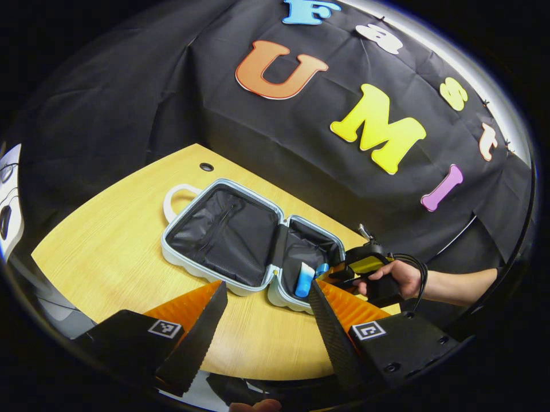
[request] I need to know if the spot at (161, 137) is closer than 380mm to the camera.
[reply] no
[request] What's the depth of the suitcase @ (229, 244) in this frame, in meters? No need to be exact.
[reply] Looks like 0.35m.
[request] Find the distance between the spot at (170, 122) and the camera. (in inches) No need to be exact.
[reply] The depth is 24in.
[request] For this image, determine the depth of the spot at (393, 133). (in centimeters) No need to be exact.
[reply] I'd say 55cm.
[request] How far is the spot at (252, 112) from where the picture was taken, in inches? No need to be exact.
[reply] Close to 23in.
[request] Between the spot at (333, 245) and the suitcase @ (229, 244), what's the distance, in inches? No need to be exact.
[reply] Close to 14in.
